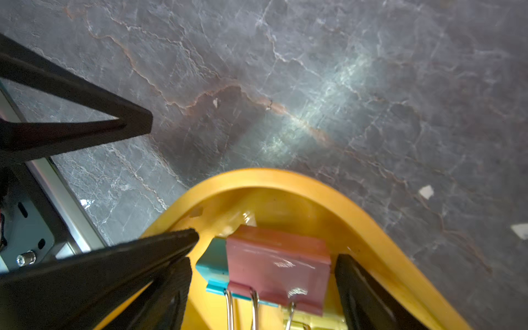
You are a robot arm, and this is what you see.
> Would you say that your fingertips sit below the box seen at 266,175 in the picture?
Yes.
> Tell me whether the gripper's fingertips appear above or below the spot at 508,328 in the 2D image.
In the 2D image, the gripper's fingertips are above the spot at 508,328.
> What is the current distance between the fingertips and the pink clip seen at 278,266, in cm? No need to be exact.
About 1 cm straight-line.
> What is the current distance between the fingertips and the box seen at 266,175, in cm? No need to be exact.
About 6 cm straight-line.
